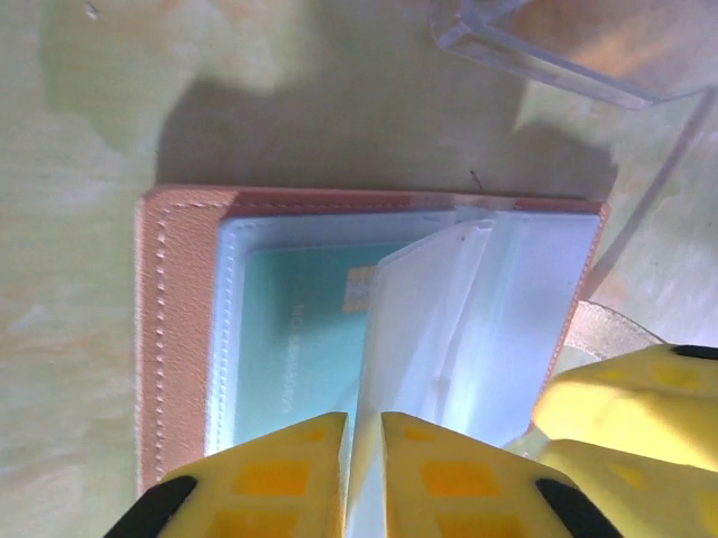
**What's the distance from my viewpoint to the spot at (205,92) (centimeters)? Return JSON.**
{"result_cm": 7.4}

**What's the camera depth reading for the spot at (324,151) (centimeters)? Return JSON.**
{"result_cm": 9.2}

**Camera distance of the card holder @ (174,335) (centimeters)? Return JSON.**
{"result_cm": 8.7}

